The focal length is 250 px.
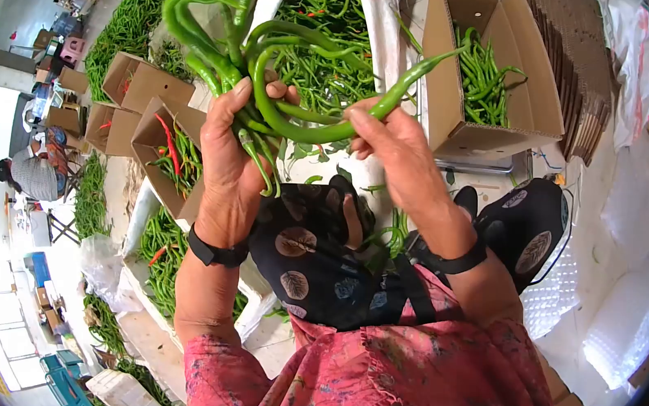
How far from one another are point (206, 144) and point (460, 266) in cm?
29.5

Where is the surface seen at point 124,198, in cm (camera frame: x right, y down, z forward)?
(-106.7, 0.9, 103.9)

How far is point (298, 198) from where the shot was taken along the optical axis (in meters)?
0.380

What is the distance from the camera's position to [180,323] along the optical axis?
264mm

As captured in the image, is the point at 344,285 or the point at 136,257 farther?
the point at 136,257

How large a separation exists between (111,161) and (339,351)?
168.8 centimetres

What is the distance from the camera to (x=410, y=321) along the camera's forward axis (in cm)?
34.7

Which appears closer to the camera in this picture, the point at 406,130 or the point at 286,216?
the point at 406,130

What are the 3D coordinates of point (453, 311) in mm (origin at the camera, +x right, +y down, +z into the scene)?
(210, 181, 347)

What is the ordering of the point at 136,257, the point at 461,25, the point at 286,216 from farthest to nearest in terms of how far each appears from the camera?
the point at 136,257 → the point at 461,25 → the point at 286,216

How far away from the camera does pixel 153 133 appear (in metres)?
0.707

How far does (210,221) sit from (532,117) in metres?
0.552

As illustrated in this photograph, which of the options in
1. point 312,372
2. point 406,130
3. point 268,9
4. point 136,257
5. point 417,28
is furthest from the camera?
point 136,257

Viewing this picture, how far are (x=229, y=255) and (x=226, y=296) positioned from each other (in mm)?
64

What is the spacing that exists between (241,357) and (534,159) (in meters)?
0.901

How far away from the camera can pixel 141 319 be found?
37.74 inches

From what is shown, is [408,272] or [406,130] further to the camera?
[408,272]

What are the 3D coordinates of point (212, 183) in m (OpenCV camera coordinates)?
(-0.104, -0.016, 0.218)

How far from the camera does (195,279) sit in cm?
25.9

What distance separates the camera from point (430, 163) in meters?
0.217

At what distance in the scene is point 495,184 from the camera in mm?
651

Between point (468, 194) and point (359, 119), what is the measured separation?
0.600 meters

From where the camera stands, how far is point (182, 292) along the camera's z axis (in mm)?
266
